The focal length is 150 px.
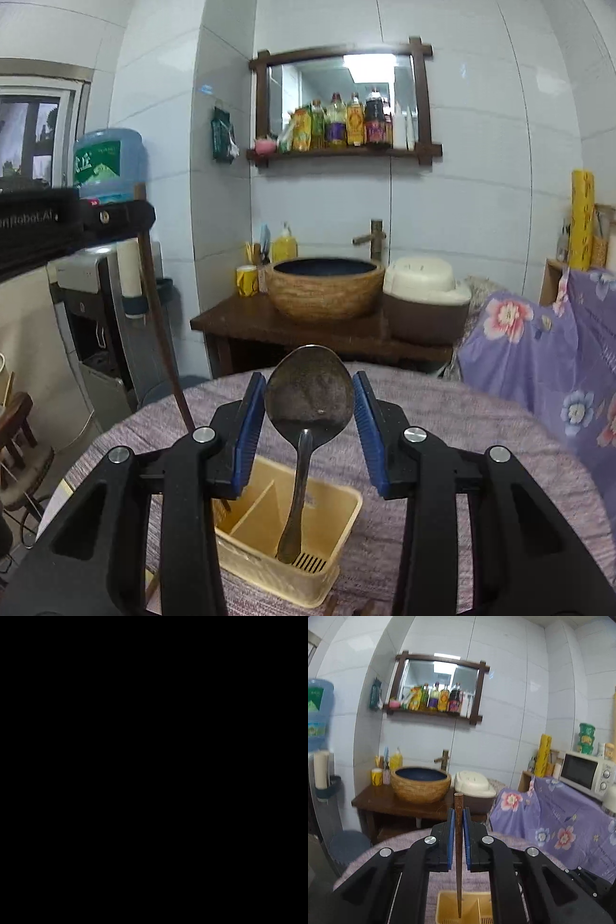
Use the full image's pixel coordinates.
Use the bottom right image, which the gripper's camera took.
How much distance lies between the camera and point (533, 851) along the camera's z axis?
0.205ft

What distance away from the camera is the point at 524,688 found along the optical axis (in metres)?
1.123

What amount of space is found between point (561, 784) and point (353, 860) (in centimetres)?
137.0

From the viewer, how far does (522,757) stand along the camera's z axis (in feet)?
4.194

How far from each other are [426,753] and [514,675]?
1.077m

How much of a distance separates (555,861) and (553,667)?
1.700 metres

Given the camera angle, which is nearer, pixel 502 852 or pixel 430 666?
pixel 502 852

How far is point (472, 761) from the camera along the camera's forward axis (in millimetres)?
1202

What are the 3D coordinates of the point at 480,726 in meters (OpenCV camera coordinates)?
(0.150, -0.355, 1.144)

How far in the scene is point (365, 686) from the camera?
0.588 m

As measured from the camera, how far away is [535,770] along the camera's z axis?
3.709 feet

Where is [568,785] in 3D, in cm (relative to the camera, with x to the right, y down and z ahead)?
(77.6, 10.6, 84.3)

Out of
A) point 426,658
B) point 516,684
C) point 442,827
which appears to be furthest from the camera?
point 516,684

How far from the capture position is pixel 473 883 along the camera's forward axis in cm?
33.2

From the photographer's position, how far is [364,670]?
0.534m

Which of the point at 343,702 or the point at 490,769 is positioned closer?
the point at 343,702

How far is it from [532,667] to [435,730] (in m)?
1.180
